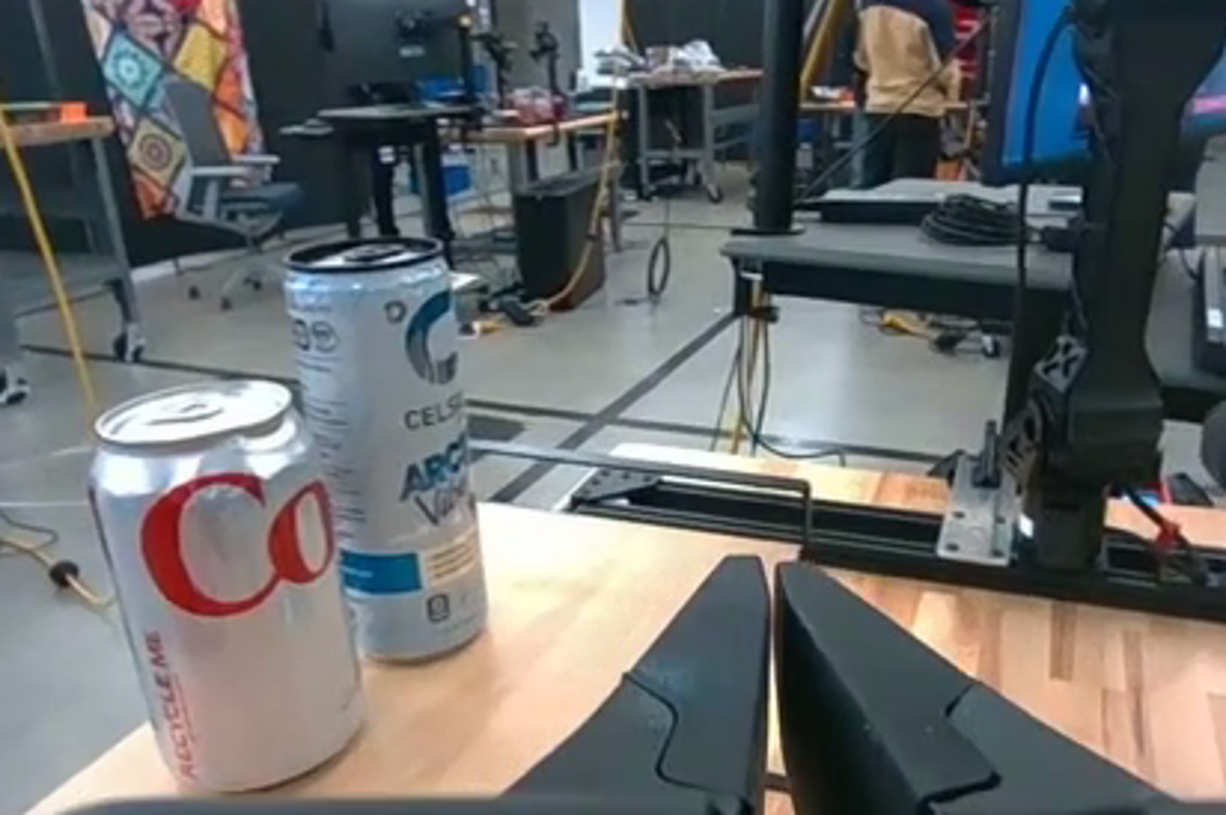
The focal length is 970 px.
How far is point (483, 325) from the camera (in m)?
4.306
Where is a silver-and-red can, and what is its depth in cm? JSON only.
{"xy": [206, 477], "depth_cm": 26.7}
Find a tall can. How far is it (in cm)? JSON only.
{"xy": [370, 298], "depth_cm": 31.8}
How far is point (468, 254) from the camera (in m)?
4.640
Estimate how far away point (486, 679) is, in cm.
36.4
